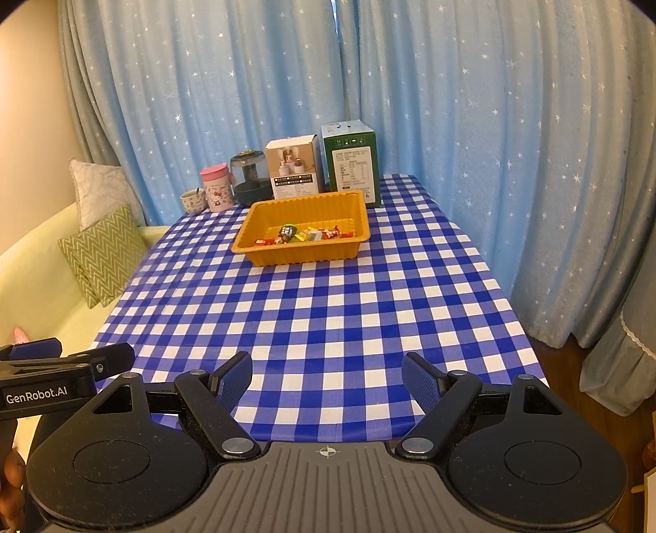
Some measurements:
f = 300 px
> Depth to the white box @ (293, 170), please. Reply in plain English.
Close to 80.9 centimeters.
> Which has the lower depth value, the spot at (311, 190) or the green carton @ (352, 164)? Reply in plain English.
Should be the green carton @ (352, 164).
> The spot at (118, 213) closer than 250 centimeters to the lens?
Yes.
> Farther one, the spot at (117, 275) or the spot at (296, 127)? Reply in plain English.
The spot at (117, 275) sits farther back.
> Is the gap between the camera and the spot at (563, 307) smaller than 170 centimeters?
Yes.
